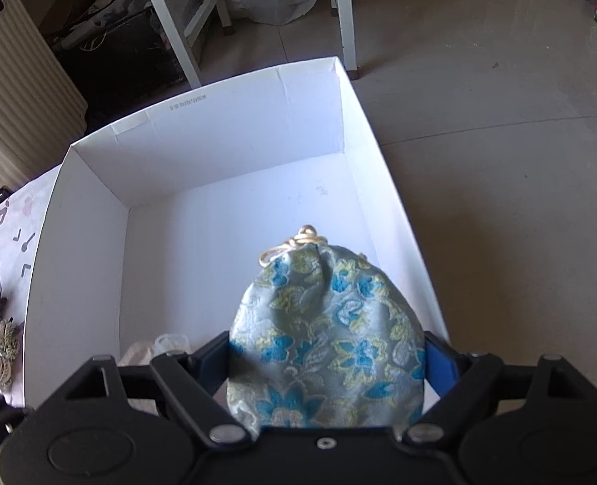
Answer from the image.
> How much greater is the camera distance to the surface at column 449, row 46 than to the floral brocade pouch at column 327, row 338? A rough figure will do. Write numbers in words.
five hundred sixty millimetres
> Report the depth value at the surface at column 589, row 73. A rough figure will do. Write numbers in words.
five hundred eighty millimetres
> What distance is the surface at column 220, row 279 from the camera at? A rough figure will do. Write numbers in words.
two hundred ninety-seven millimetres
